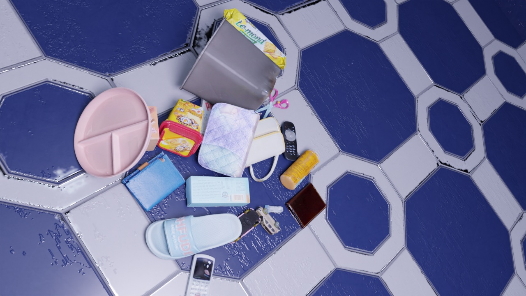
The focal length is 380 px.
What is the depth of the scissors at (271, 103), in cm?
124.6
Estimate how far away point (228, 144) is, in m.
1.014
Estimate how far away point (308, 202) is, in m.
1.162
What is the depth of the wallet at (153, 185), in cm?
99.2
